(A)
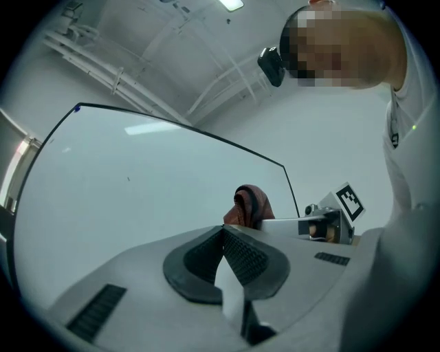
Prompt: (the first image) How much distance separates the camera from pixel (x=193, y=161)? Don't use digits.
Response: thirty-three centimetres

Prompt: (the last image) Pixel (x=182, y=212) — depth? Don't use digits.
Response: twenty-five centimetres

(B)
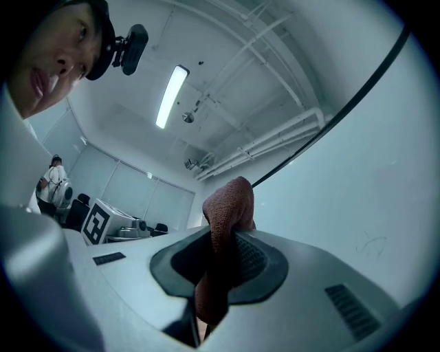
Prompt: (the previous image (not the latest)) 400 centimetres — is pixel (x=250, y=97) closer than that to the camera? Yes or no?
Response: yes

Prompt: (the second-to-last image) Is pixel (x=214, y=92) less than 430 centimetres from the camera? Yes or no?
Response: yes

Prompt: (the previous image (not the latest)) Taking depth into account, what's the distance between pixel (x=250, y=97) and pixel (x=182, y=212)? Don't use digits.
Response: two hundred fourteen centimetres

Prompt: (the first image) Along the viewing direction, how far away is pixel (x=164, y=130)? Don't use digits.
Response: thirty-three centimetres

